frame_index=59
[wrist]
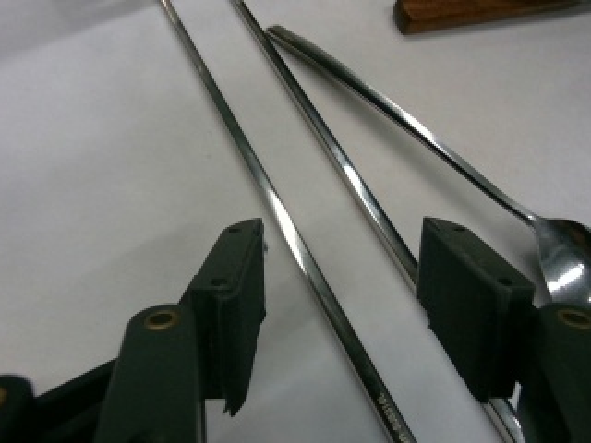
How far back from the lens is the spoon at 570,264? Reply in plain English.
Roughly 5.6 in from the viewpoint.
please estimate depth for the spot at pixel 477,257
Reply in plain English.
The depth is 3.1 in.
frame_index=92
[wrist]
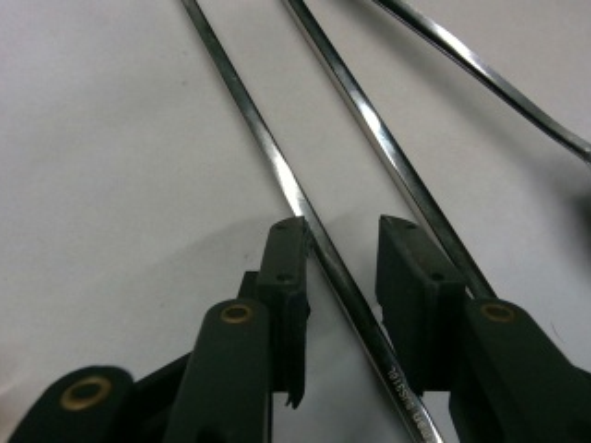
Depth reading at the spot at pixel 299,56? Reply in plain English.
Looks like 5.0 in.
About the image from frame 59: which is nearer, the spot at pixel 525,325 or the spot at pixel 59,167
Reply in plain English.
The spot at pixel 525,325, I think.
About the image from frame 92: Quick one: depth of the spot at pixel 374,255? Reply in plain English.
Around 4.5 in.
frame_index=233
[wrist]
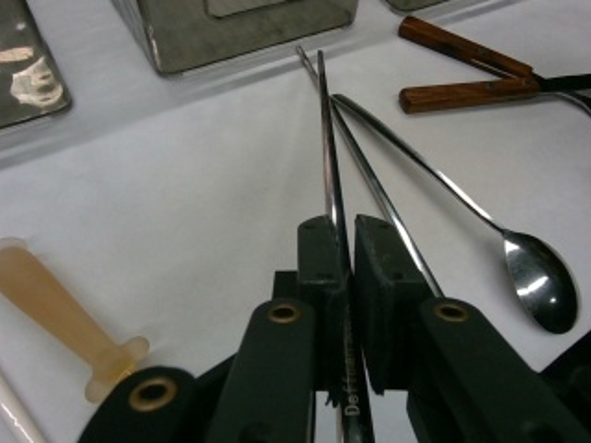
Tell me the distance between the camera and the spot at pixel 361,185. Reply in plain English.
Somewhere near 8.7 in.
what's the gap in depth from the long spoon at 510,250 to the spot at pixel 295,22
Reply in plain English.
That's about 2.6 in.
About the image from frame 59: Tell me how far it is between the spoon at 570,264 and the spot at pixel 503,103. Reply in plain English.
3.0 in
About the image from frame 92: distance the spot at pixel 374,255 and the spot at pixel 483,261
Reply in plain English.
Looks like 1.3 in.
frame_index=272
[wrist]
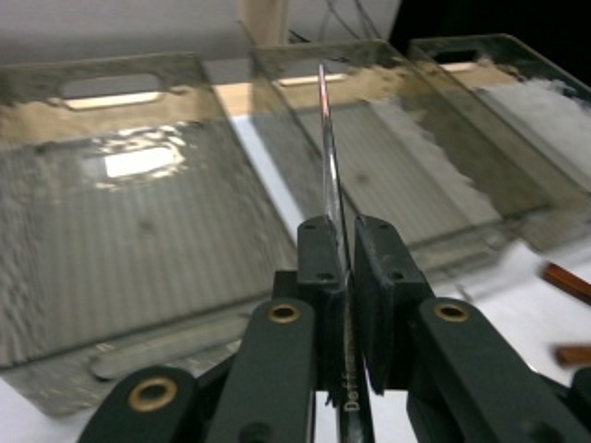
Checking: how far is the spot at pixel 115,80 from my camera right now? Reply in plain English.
Close to 14.2 in.
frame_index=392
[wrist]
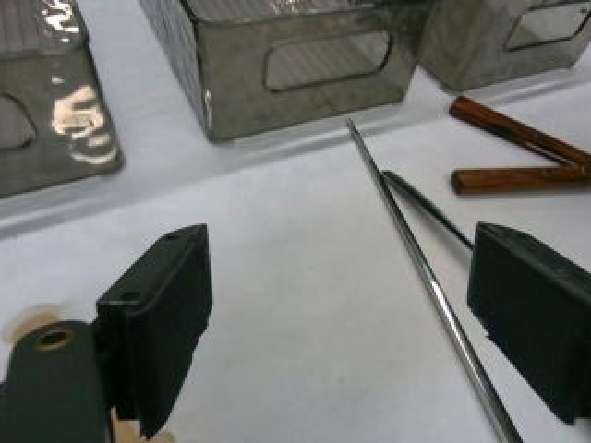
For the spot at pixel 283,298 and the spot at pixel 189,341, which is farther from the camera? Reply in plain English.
The spot at pixel 283,298 lies farther out.
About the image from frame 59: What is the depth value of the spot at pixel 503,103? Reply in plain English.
It's roughly 6.9 in from the lens.
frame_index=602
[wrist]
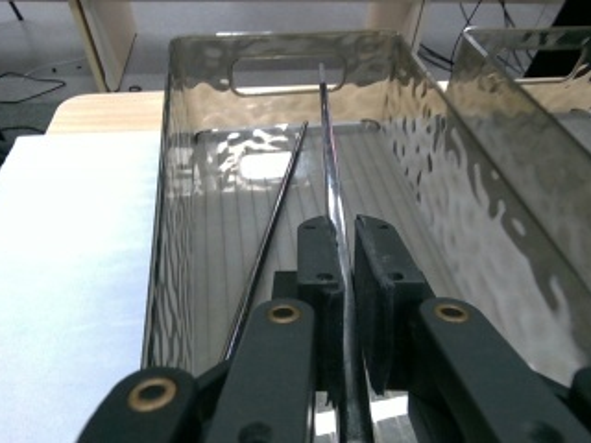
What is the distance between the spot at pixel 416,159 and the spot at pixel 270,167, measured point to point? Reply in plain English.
About 4.0 in.
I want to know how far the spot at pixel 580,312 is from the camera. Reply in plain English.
Around 5.6 in.
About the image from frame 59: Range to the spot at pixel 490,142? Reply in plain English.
It's roughly 6.6 in from the lens.
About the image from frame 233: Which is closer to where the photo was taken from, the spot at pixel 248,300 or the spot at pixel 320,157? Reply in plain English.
Pretty sure it's the spot at pixel 248,300.
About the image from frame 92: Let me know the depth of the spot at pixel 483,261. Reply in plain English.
Its depth is about 4.6 in.
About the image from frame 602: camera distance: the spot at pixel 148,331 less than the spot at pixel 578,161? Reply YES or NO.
YES
